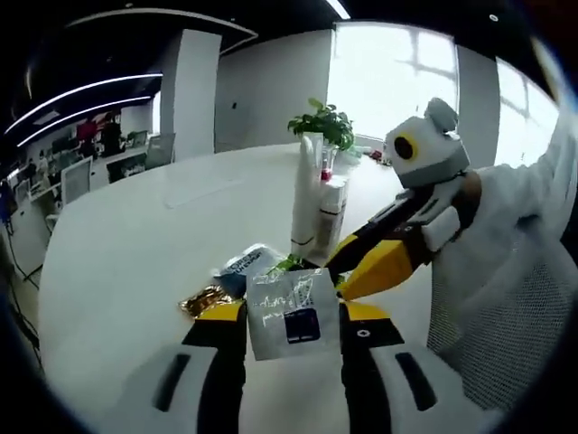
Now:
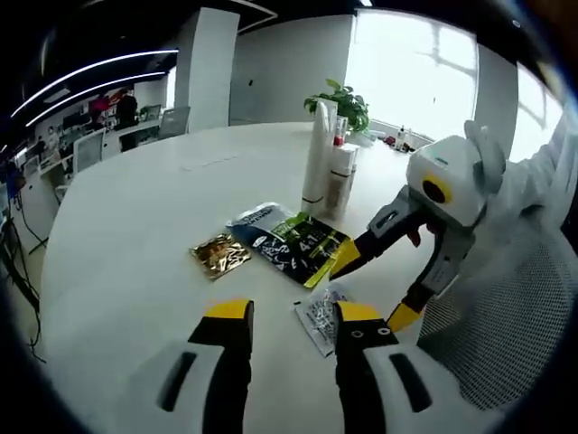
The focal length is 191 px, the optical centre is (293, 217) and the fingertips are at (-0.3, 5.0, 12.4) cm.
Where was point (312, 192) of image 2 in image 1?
[301, 233]
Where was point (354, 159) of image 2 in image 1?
[344, 193]
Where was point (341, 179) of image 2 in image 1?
[331, 217]
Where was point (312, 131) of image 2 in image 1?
[299, 161]
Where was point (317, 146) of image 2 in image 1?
[304, 183]
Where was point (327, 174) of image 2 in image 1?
[316, 212]
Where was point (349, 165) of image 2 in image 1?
[338, 201]
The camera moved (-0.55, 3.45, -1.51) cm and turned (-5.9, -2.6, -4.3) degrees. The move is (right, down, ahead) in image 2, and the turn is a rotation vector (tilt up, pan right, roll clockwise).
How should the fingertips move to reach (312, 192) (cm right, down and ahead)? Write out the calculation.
In image 1: (301, 233)
Lens distortion: small
With the camera's turn undone = (301, 233) rotated by (5.9, 2.6, 4.3) degrees = (309, 214)
Shift in y = 214 − 192 = 22 px
Pixels from centre = 214 − 217 = -3 px
Depth = (focal length × move down − pixels from centre × move ahead) / shift = (191 × 3.45 − (-3) × (-1.51)) / 22 = (658.95 − 4.53) / 22 = 654.42 / 22 = 29.7 cm
Right of the camera = (x − centre x) × depth / focal length = (312 − 293) × 29.7 / 191 = 3.0 cm
Down from the camera = (y − centre y) × depth / focal length = (192 − 217) × 29.7 / 191 = -3.9 cm
From the fingertips = (right, down, depth) − fingertips = (3.0, -3.9, 29.7) − (-0.3, 5.0, 12.4) = (3.3, -8.9, 17.3) cm
Would closing now pinch that exact spot? no
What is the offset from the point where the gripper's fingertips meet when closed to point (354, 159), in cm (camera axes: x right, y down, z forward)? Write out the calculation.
In image 1: (344, 193)
Lens distortion: too large to triangulate
Estimated depth ≈ 27.5 cm
Right of the camera ≈ 9.5 cm
Down from the camera ≈ -8.9 cm
From the fingertips = (right, down, depth) − fingertips = (9.5, -8.9, 27.5) − (-0.3, 5.0, 12.4) = (9.8, -13.9, 15.1) cm
Would closing now pinch that exact spot? no
